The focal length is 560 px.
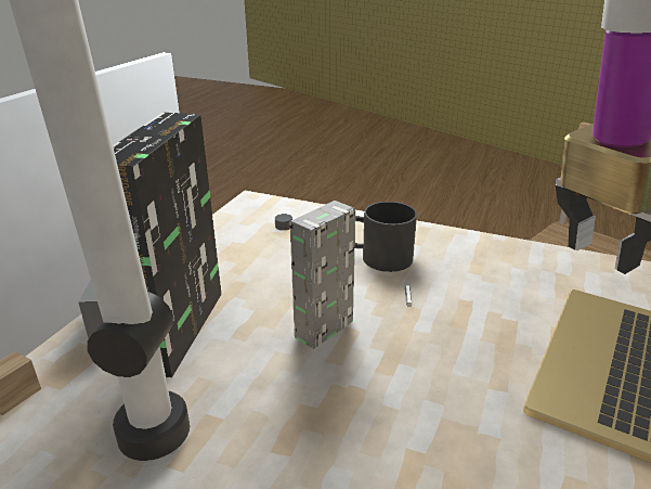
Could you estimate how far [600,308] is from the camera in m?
0.840

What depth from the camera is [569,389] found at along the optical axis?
0.691 m

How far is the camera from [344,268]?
0.773 metres

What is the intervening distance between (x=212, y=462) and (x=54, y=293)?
55.2 cm

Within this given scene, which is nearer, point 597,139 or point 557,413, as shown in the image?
point 597,139

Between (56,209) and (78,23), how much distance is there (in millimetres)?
623

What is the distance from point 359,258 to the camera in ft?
3.274

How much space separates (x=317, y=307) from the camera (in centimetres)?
75.6

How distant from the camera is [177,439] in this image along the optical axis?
0.627 m

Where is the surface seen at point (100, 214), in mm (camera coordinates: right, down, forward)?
(-195, -26, 492)

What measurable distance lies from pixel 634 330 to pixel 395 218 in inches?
16.60

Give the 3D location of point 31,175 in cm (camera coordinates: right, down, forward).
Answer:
(-47.3, -11.1, 92.2)

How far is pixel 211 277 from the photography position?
2.789ft

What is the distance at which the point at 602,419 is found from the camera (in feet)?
2.122

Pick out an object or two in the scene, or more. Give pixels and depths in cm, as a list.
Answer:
- block (8, 383): 68.0 cm
- box (323, 271): 73.7 cm

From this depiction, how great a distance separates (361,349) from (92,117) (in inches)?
18.58

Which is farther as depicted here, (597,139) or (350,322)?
(350,322)
